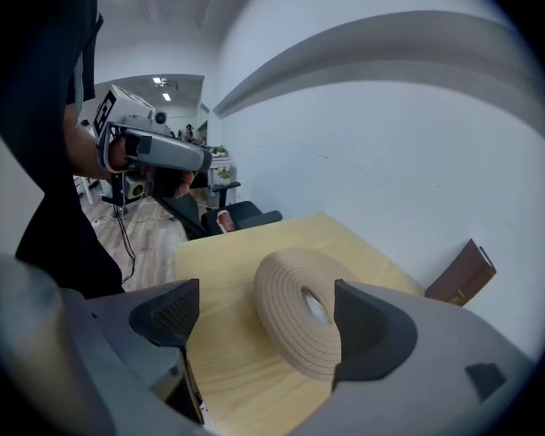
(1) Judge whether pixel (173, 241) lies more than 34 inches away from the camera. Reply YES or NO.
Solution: YES
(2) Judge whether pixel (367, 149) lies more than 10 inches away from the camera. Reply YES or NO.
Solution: YES
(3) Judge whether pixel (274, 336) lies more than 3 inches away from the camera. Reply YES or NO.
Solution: YES
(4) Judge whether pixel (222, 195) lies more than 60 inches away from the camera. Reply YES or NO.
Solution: NO
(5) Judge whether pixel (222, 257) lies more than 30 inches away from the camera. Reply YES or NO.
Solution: NO
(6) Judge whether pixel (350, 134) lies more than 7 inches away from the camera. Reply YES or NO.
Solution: YES
